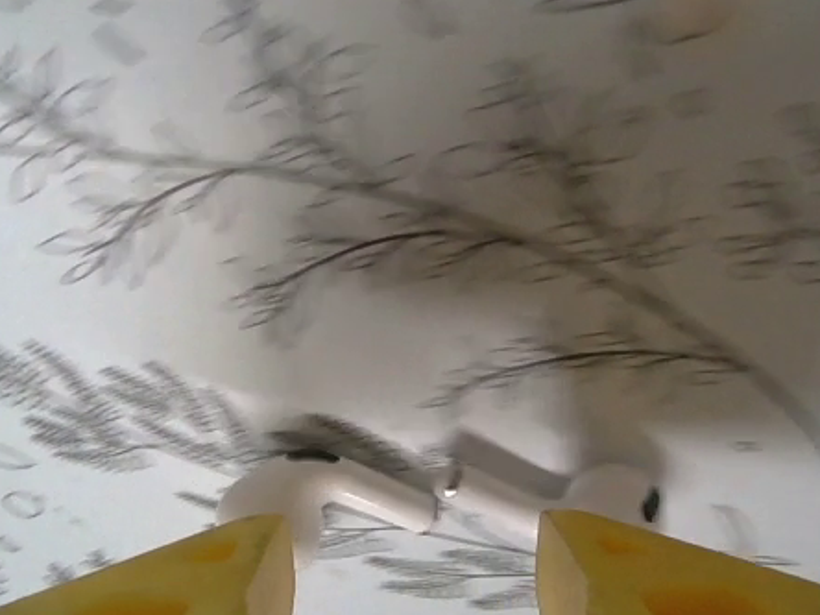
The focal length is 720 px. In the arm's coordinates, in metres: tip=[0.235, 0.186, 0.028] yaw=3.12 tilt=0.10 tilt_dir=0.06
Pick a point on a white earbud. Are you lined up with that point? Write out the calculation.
White earbud: pixel (615, 492)
Spot straight below the gripper: (425, 447)
Offset right in the image ≈ 0.028 m
Offset up in the image ≈ -0.003 m
Image right, in the arm's axes = (cos(yaw), sin(yaw)) = (cos(3.12), sin(3.12)) = (-1.000, 0.022)
Image up, in the arm's axes = (-sin(yaw), cos(yaw)) = (-0.022, -1.000)
Move = offset right × image right + offset up × image up = 0.028 × (-1.000, 0.022) + (-0.003) × (-0.022, -1.000) = (-0.028, 0.004) m
Target = tip + move = (0.235, 0.186) + (-0.028, 0.004) = (0.207, 0.190) m
Length of the move = √((-0.028)² + 0.004²) = 0.028 m
Lined up (within 0.02 m)? 0.028 ≥ 0.02, so no
